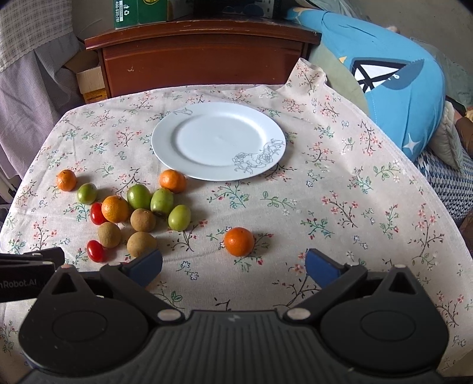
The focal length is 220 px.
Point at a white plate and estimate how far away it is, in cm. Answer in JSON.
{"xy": [214, 141], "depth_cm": 32.7}
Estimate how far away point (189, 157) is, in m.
0.30
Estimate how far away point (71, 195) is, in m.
0.26
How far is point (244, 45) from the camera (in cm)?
37.4
